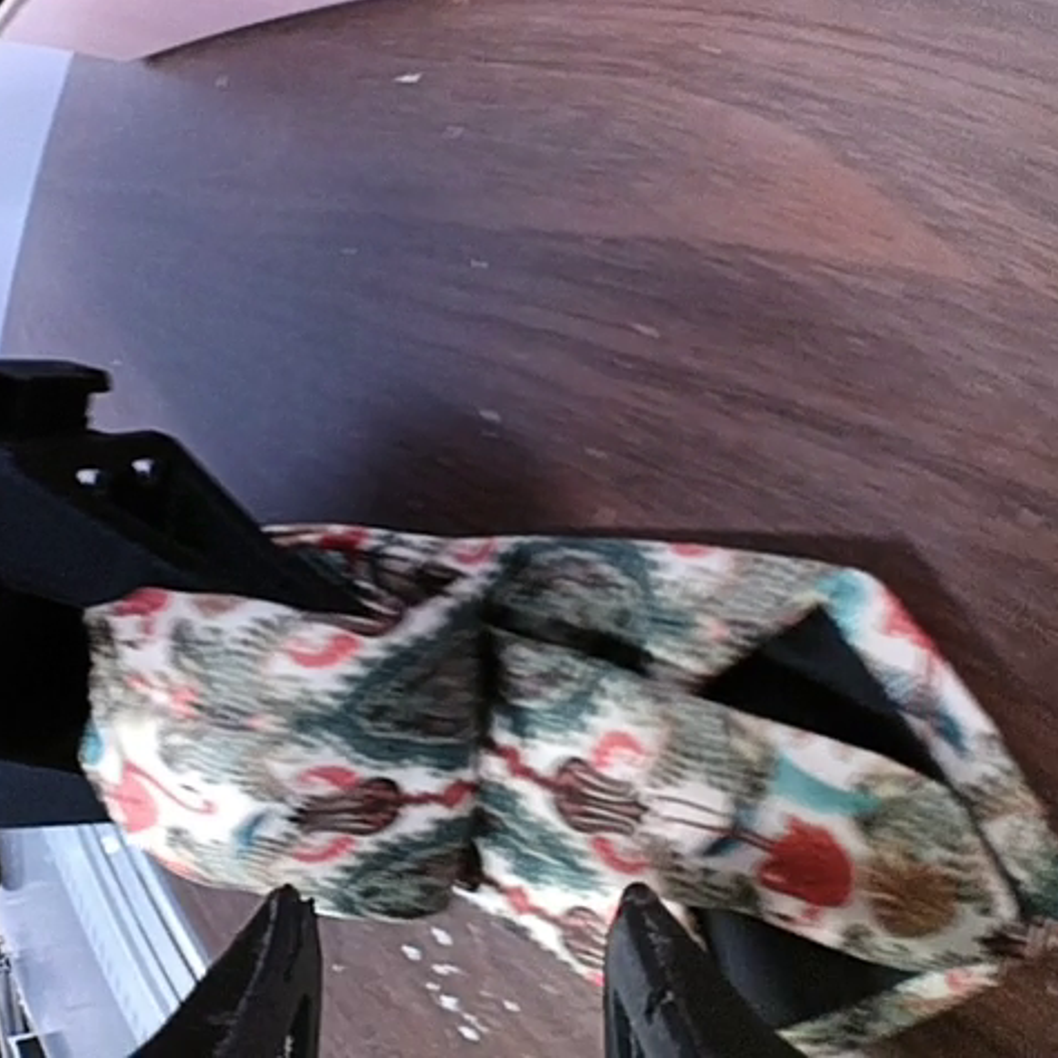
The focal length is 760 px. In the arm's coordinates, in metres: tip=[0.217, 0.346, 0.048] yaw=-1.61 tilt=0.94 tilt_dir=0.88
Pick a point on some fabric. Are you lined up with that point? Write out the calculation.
Fabric: at (521, 735)
Going straight down, the gripper lands at: (572, 876)
Gap right in the picture ≈ -0.007 m
Gap up in the picture ≈ 0.024 m
Picture right, in the arm's axes = (cos(yaw), sin(yaw)) = (cos(-1.61), sin(-1.61)) = (-0.039, -0.999)
Picture up, in the arm's axes = (-sin(yaw), cos(yaw)) = (0.999, -0.039)
Move = gap right × picture right + gap up × picture up = -0.007 × (-0.039, -0.999) + 0.024 × (0.999, -0.039) = (0.024, 0.006) m
Goal = tip + move = (0.217, 0.346) + (0.024, 0.006) = (0.241, 0.352) m
Distance to move = √(0.024² + 0.006²) = 0.025 m
Lined up (within 0.02 m)? 0.025 ≥ 0.02, so no
